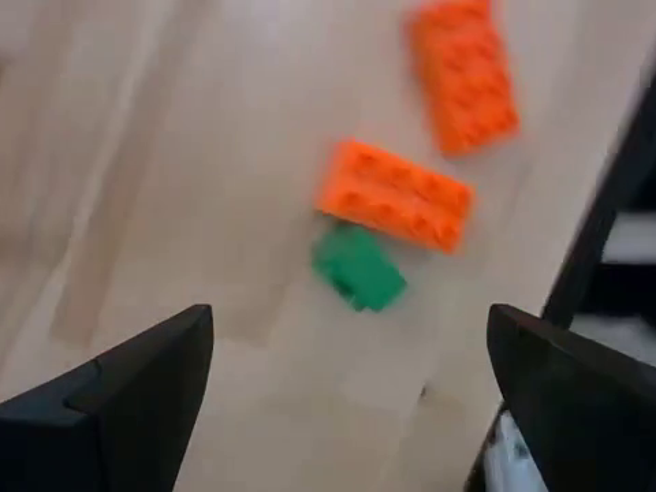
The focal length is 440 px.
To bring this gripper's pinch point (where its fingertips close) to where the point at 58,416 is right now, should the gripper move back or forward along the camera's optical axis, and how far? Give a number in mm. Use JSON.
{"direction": "back", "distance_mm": 55}

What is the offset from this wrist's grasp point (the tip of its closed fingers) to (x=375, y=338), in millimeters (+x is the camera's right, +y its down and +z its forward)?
(17, 26, 111)

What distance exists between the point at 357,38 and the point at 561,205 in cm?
13.9

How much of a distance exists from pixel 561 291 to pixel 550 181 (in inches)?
2.46

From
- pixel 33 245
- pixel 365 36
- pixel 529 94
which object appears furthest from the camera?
pixel 529 94

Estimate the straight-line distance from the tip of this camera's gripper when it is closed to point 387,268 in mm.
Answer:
81

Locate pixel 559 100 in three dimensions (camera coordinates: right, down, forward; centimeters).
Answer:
(11.7, -7.3, 22.6)

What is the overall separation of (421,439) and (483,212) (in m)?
0.13

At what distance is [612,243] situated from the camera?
251mm

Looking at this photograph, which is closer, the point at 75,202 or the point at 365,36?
the point at 75,202

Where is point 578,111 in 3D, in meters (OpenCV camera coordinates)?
(0.129, -0.069, 0.231)

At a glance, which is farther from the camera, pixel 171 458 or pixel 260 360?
pixel 260 360

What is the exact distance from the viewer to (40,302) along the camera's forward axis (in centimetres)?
17.3

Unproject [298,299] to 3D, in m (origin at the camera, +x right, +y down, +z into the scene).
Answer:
(-0.014, 0.025, 0.205)

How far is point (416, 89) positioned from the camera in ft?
0.67

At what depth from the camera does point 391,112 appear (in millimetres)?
201

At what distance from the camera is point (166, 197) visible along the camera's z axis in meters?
0.18

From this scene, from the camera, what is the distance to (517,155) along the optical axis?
225 mm

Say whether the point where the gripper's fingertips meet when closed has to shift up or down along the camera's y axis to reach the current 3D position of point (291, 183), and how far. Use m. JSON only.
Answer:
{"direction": "up", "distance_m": 0.047}

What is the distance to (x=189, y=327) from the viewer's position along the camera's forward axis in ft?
0.29

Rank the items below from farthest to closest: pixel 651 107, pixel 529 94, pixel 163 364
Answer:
pixel 651 107
pixel 529 94
pixel 163 364

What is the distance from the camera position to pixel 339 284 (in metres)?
0.20

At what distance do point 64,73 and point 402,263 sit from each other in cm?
16.3

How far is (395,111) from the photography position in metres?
0.20

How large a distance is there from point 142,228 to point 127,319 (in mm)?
39

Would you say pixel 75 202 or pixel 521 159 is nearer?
pixel 75 202
